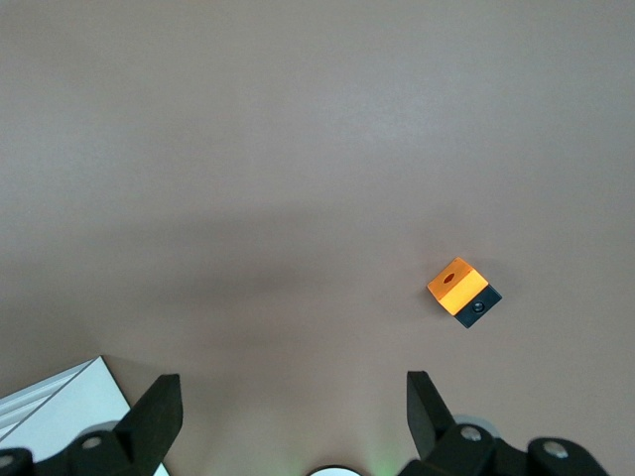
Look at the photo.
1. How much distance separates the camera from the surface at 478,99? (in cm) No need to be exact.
about 58 cm
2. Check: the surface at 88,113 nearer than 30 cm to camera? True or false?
false
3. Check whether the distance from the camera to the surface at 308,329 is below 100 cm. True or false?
true
